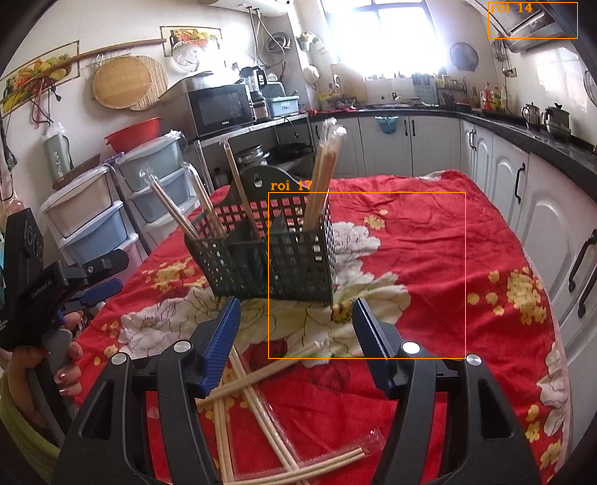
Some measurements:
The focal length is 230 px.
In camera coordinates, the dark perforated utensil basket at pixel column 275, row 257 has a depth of 24.8 cm.
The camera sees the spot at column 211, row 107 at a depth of 96.6 cm.
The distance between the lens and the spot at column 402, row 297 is 23.6 cm.
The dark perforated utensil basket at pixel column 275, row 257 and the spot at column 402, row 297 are 15.0 cm apart.
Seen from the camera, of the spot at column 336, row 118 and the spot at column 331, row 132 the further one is the spot at column 336, row 118.
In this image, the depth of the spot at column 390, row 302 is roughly 23.8 cm.
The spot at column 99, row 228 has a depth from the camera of 64.4 cm.
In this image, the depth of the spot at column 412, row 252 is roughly 30.5 cm.
